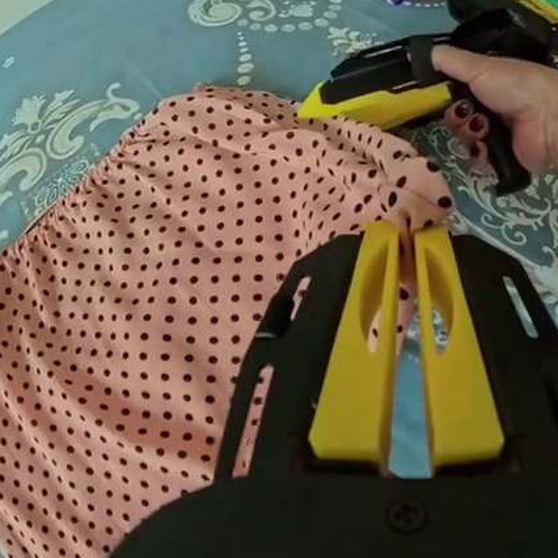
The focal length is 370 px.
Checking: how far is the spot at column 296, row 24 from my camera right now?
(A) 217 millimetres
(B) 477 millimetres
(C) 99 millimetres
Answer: (B) 477 millimetres
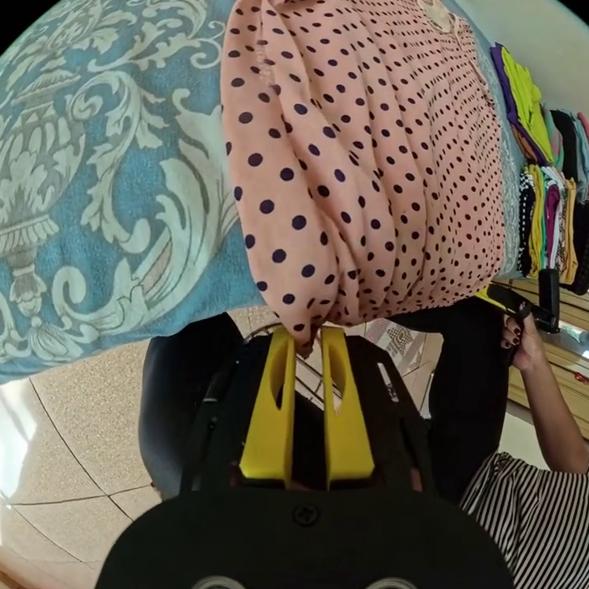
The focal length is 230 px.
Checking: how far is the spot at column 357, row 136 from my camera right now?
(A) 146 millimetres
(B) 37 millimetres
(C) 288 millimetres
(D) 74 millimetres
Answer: (A) 146 millimetres
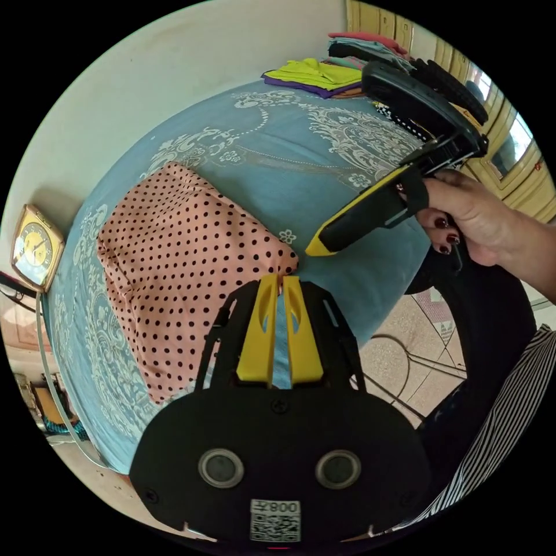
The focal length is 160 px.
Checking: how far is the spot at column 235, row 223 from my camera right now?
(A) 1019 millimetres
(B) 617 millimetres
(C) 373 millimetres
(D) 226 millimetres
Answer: (D) 226 millimetres
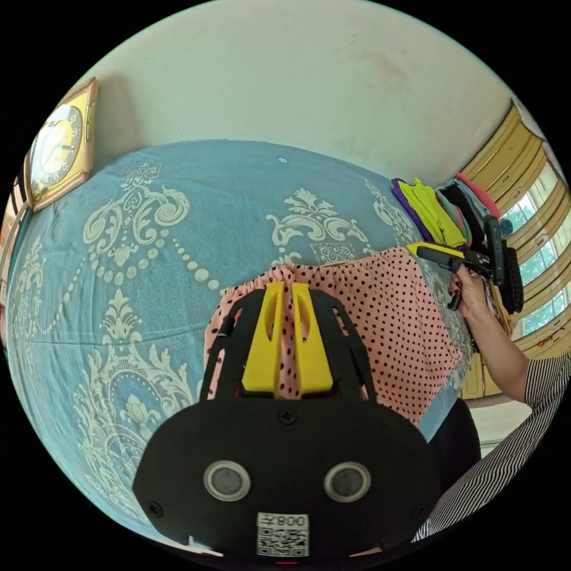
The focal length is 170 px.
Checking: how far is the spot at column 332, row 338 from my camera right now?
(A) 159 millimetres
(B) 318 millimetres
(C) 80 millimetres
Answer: (C) 80 millimetres
